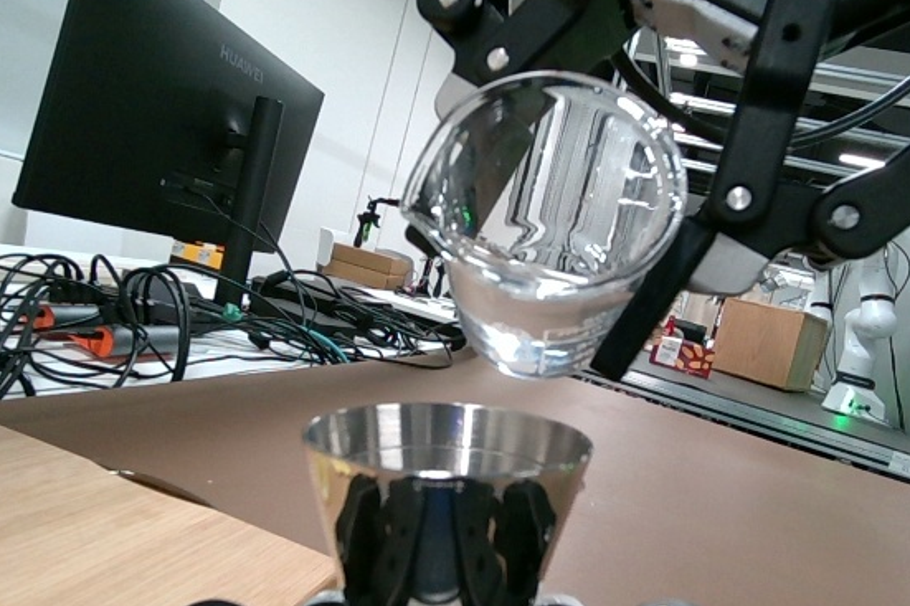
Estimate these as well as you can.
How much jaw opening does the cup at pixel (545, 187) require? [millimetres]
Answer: Roughly 80 mm.
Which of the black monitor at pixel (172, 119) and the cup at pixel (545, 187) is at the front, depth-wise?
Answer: the cup
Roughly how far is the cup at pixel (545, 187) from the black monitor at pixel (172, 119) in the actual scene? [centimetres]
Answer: I get 80.3 cm.
